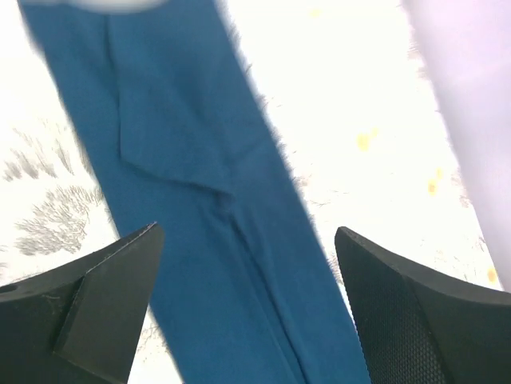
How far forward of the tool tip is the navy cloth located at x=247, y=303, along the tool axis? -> 1.7 in.
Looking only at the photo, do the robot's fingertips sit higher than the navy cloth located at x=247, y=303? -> Yes.
